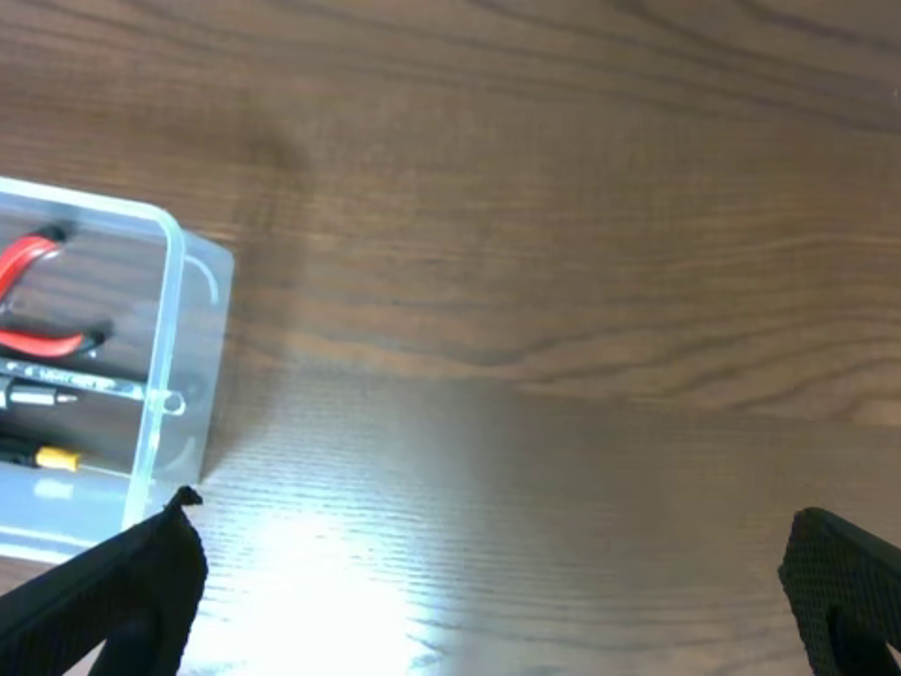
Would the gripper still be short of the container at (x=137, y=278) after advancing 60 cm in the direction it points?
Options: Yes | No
No
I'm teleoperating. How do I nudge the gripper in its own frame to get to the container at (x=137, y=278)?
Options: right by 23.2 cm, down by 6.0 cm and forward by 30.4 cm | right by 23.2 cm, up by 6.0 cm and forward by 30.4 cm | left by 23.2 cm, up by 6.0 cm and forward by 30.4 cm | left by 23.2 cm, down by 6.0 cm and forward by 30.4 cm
left by 23.2 cm, down by 6.0 cm and forward by 30.4 cm
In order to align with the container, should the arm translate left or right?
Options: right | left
left
